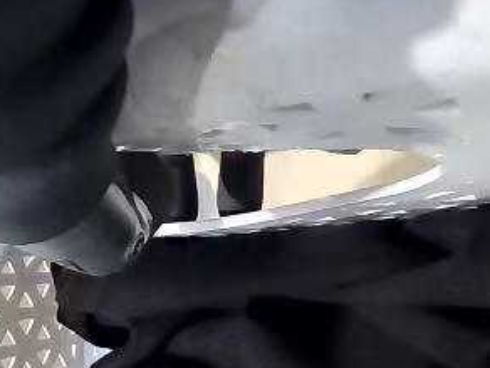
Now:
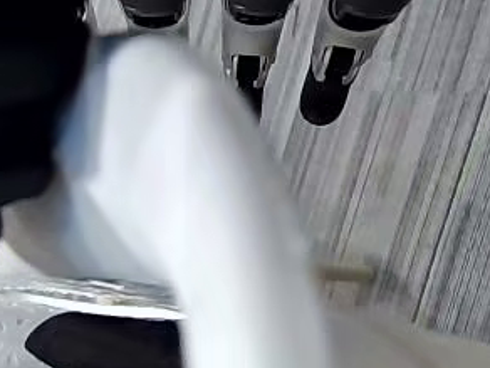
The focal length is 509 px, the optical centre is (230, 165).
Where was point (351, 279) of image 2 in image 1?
hidden
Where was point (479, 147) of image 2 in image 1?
out of view
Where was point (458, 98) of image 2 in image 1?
out of view
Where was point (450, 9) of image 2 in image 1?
out of view
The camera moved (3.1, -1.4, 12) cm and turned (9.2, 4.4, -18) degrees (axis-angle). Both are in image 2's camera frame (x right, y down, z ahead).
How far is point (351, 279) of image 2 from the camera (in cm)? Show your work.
Match in image 1: hidden, so can't triangulate
Estimated depth ~ 69.8 cm
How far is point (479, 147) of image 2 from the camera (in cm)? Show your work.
Match in image 1: out of view, so can't triangulate
Estimated depth ~ 58.8 cm
